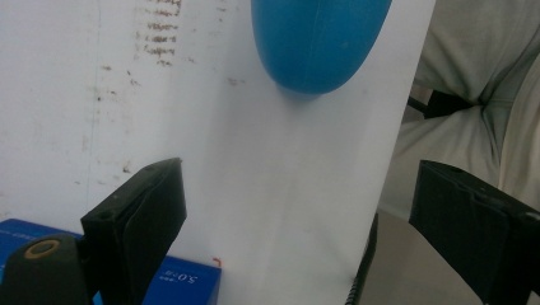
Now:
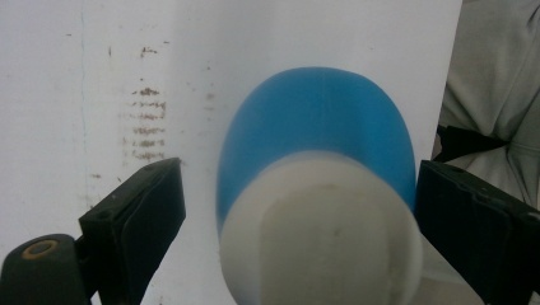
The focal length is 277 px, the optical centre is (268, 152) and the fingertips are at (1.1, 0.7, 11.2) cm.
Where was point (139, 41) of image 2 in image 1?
out of view
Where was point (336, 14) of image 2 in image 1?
out of view
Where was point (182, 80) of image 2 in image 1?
out of view
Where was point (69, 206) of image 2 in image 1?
[77, 96]
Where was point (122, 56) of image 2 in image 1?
out of view
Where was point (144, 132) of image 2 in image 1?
[158, 28]
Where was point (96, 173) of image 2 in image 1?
[106, 65]
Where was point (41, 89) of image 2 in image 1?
out of view
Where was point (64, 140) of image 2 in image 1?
[78, 30]
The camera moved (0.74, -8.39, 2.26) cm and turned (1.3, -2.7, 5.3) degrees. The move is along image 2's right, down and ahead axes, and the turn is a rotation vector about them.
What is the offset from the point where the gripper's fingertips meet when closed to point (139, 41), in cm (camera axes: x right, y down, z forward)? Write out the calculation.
In image 1: out of view, so can't triangulate
Estimated depth ≈ 22.9 cm
Right of the camera ≈ -10.8 cm
Down from the camera ≈ -9.3 cm
From the fingertips = (right, down, depth) − fingertips = (-10.8, -9.3, 22.9) − (1.1, 0.7, 11.2) = (-11.9, -10.0, 11.7) cm
Would closing now pinch that exact spot? no
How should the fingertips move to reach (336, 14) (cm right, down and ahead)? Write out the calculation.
In image 1: out of view, so can't triangulate
Estimated depth ≈ 20.9 cm
Right of the camera = (x − centre x) × depth ÷ focal length = (336 − 268) × 20.9 ÷ 277 = 5.1 cm
Down from the camera = (y − centre y) × depth ÷ focal length = (14 − 152) × 20.9 ÷ 277 = -10.4 cm
From the fingertips = (right, down, depth) − fingertips = (5.1, -10.4, 20.9) − (1.1, 0.7, 11.2) = (4.0, -11.1, 9.7) cm
Would closing now pinch that exact spot? no
